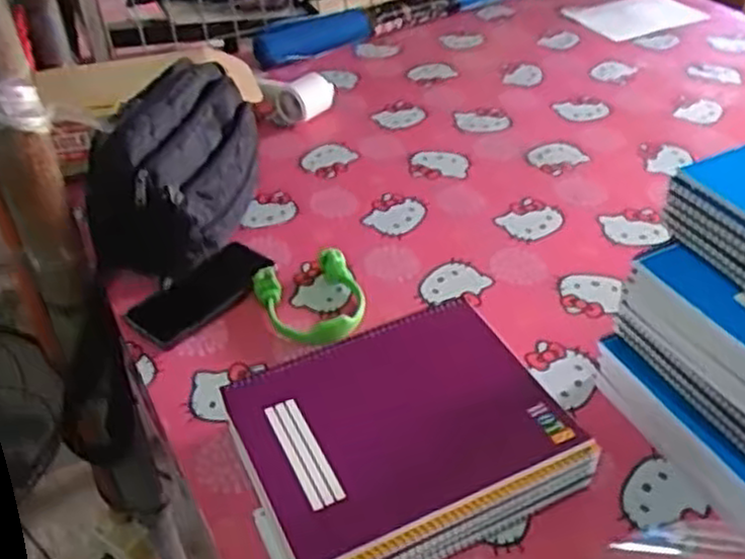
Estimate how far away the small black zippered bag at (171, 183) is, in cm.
92.1
